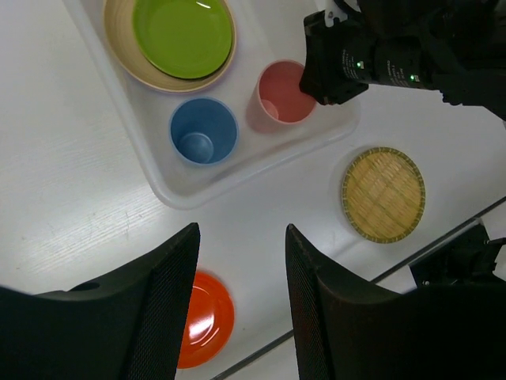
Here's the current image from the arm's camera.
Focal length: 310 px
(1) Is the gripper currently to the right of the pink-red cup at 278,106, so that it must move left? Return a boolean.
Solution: False
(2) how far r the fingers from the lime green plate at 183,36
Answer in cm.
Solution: 43.5 cm.
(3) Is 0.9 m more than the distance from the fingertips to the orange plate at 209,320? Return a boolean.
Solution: True
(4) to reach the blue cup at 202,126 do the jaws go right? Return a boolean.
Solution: False
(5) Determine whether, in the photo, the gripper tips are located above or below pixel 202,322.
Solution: Above.
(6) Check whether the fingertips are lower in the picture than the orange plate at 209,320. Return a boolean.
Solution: False.
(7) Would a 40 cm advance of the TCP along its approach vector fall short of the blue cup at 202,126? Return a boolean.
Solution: False
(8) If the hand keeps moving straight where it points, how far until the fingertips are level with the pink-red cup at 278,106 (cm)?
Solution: 30.8 cm.
